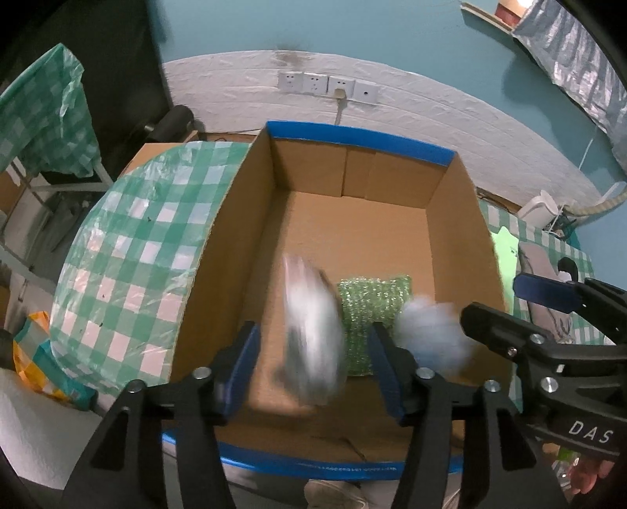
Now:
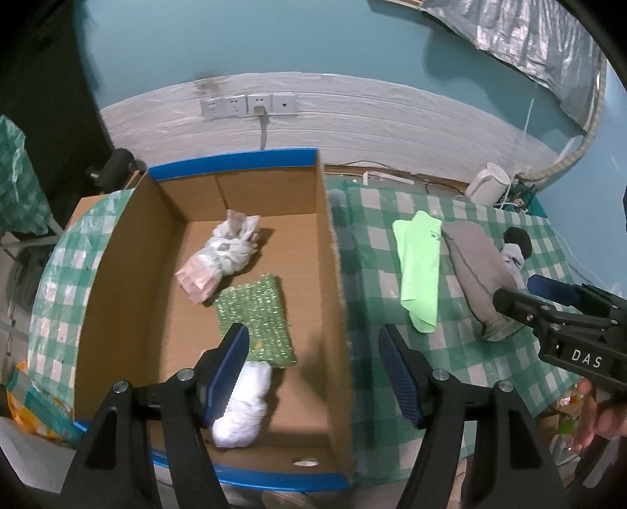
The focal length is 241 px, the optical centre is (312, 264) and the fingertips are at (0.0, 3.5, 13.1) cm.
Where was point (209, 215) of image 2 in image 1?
[317, 188]
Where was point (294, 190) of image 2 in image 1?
[414, 183]
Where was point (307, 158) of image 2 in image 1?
[442, 157]
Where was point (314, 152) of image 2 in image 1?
[451, 153]
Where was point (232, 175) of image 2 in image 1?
[365, 153]
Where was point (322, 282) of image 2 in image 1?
[444, 287]
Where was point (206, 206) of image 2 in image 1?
[318, 178]
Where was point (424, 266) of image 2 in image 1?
[506, 278]
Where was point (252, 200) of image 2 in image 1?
[368, 182]
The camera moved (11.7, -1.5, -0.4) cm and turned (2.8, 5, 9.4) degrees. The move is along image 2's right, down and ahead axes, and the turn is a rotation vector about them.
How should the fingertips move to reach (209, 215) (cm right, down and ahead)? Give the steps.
In image 1: (317, 188)
Lens distortion: too large to triangulate
Estimated depth ≈ 32.7 cm
Right of the camera ≈ -15.1 cm
Down from the camera ≈ -7.1 cm
From the fingertips = (right, down, depth) − fingertips = (-15.1, -7.1, 32.7) − (0.0, 3.5, 13.1) = (-15.1, -10.6, 19.6) cm
Would closing now pinch that exact spot? no
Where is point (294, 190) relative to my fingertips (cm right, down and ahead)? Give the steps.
In image 1: (414, 183)
Lens distortion: too large to triangulate
Estimated depth ≈ 29.8 cm
Right of the camera ≈ -2.3 cm
Down from the camera ≈ -9.4 cm
From the fingertips = (right, down, depth) − fingertips = (-2.3, -9.4, 29.8) − (0.0, 3.5, 13.1) = (-2.3, -12.9, 16.7) cm
Would closing now pinch that exact spot? no
